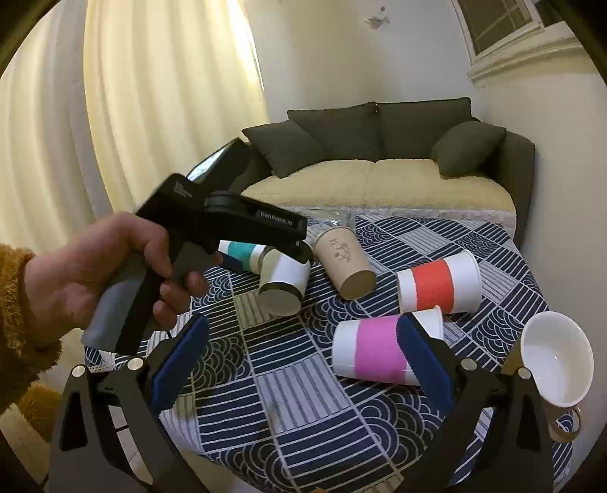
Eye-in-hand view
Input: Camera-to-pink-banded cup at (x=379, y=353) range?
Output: Approx. 163 millimeters.
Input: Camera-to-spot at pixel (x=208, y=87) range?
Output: Approx. 1039 millimeters.
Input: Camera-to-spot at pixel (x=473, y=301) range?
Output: Approx. 193 millimeters.
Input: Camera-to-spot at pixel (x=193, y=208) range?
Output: Approx. 148 millimeters.
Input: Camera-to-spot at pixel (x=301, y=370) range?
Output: Approx. 218 millimeters.
